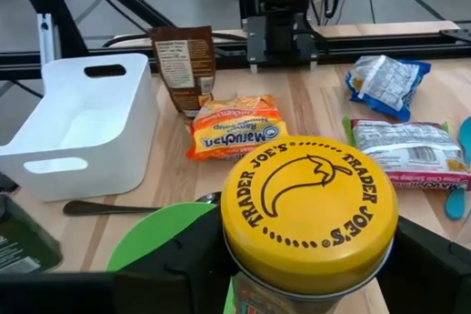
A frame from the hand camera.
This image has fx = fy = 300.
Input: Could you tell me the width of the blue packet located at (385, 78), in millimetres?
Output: Something like 94 mm.
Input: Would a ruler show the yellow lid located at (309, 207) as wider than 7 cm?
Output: No
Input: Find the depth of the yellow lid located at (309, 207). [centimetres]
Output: The camera is 7.5 cm from the yellow lid located at (309, 207).
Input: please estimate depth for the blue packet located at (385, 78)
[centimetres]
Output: About 41.5 cm from the camera.
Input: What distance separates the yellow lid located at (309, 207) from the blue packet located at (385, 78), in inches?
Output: They're about 15.5 in apart.
